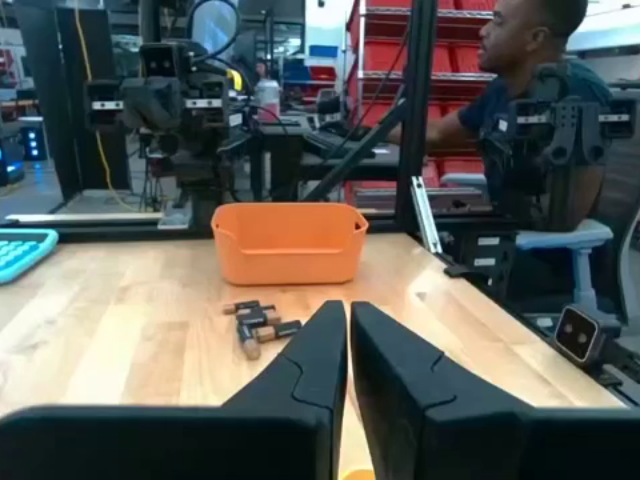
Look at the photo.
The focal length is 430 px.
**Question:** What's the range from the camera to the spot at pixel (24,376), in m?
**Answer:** 0.372 metres

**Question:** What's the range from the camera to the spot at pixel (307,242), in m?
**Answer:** 0.662 metres

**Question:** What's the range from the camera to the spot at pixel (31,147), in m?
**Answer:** 5.031 metres

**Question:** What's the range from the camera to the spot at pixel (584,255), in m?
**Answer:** 0.784 metres

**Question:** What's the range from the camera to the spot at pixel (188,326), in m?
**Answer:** 0.464 metres

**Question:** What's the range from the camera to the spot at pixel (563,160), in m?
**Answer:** 0.686 metres

